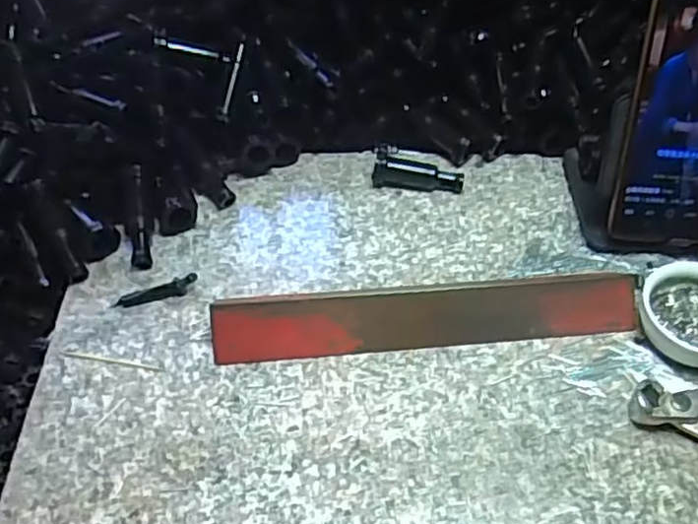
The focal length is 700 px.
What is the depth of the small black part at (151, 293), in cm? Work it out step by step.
Endpoints: (114, 306), (197, 279)
Actual span: about 5.4 cm
Span in the image = sqrt((197 - 114)^2 + (306 - 279)^2) = 87 px
Distance = focal length * actual span / span in the image = 700 * 5.4 / 87 = 43.4 cm
